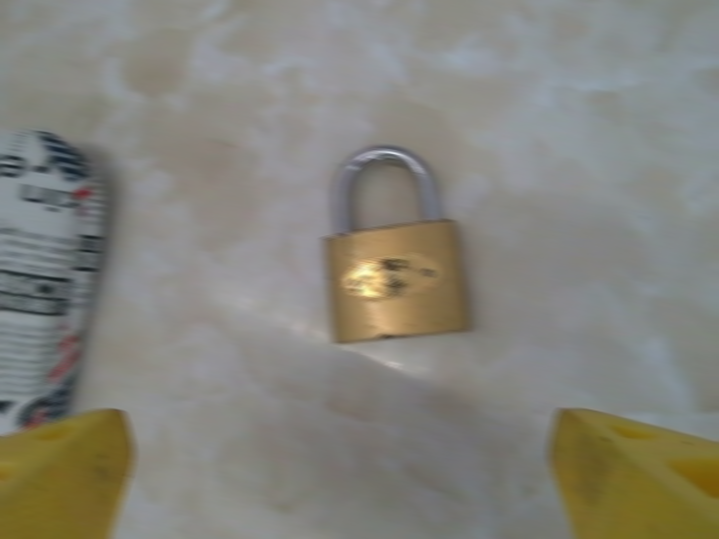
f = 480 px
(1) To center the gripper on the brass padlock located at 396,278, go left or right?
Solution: right
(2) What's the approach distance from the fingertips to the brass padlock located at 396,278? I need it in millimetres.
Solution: 76 mm
